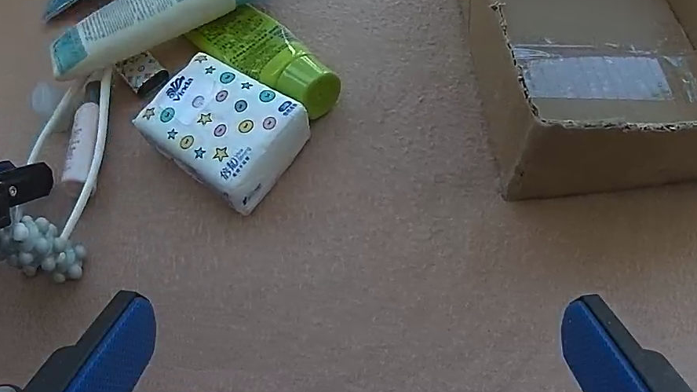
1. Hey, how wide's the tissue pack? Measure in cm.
Approximately 5.3 centimeters.
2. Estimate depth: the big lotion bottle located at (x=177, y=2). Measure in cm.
Approximately 25.0 centimeters.
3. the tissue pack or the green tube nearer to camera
The tissue pack.
